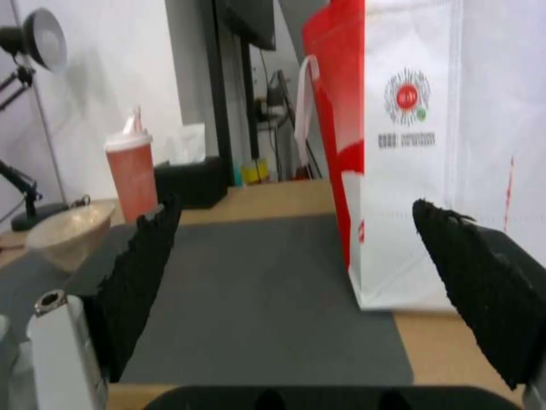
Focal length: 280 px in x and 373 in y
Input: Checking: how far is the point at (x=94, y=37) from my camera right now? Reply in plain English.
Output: The point at (x=94, y=37) appears at a camera distance of 92.7 cm.
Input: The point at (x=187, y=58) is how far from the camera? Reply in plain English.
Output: The point at (x=187, y=58) is at a depth of 98.8 cm.
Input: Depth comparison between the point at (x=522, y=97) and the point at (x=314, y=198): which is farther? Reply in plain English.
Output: Comparing how far the point at (x=522, y=97) and the point at (x=314, y=198) are from the camera, the farther is the point at (x=314, y=198).
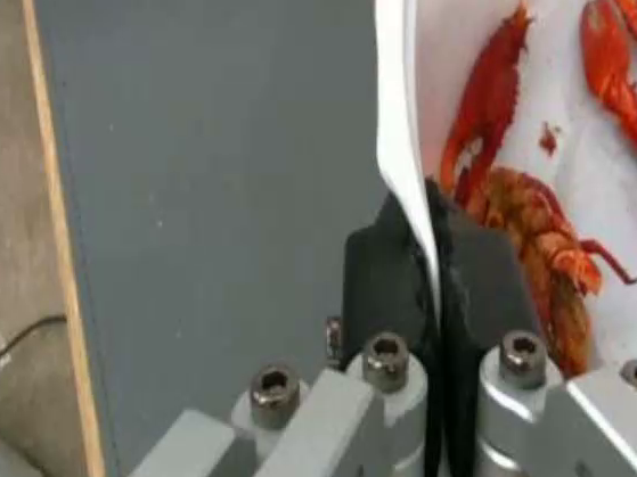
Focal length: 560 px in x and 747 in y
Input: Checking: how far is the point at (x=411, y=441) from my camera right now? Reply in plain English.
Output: The point at (x=411, y=441) appears at a camera distance of 9.0 cm.
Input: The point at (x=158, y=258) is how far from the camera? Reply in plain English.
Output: The point at (x=158, y=258) is at a depth of 18.8 cm.
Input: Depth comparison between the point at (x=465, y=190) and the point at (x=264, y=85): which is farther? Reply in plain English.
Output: Comparing how far the point at (x=465, y=190) and the point at (x=264, y=85) are from the camera, the farther is the point at (x=264, y=85).
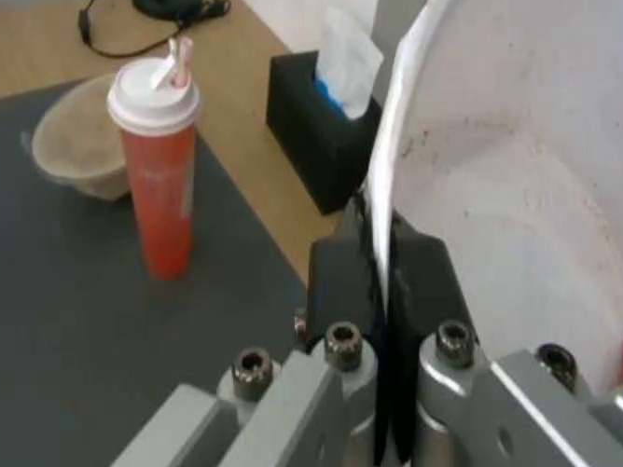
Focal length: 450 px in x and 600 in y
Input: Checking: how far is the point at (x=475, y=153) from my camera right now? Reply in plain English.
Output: The point at (x=475, y=153) appears at a camera distance of 19.5 cm.
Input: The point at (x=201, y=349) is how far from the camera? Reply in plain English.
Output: The point at (x=201, y=349) is at a depth of 53.1 cm.
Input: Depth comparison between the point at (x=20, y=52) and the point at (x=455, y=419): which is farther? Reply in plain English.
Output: Comparing how far the point at (x=20, y=52) and the point at (x=455, y=419) are from the camera, the farther is the point at (x=20, y=52).
